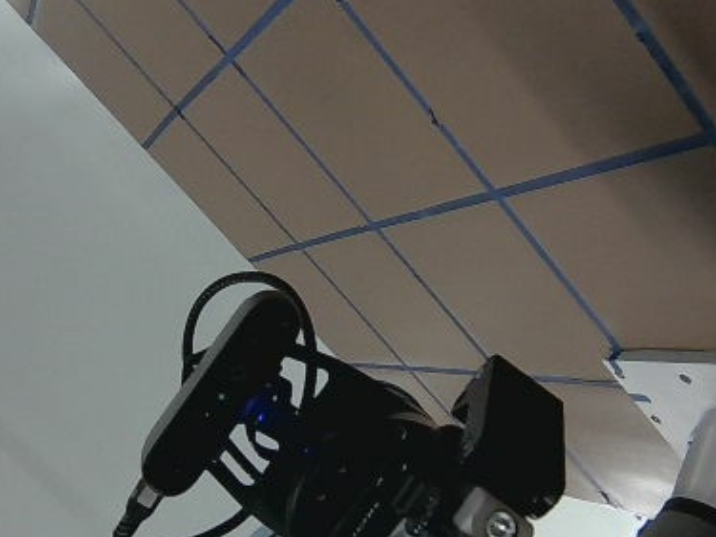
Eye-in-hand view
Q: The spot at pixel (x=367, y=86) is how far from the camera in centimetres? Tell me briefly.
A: The spot at pixel (x=367, y=86) sits about 80.1 centimetres away.
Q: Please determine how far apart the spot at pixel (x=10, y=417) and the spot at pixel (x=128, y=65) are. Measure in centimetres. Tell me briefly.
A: ~130.9 centimetres
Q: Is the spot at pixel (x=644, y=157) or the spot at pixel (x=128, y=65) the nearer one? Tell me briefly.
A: That would be the spot at pixel (x=644, y=157).
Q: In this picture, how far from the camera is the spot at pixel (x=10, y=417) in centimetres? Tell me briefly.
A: I'd say 214.8 centimetres.
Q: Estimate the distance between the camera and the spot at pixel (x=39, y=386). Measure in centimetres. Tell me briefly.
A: Its depth is about 218.2 centimetres.
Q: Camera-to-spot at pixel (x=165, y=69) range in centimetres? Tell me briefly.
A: Around 108.1 centimetres.
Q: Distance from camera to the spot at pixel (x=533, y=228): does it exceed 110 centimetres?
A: No
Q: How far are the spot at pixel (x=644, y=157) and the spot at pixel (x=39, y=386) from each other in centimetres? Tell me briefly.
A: The distance is about 188.9 centimetres.
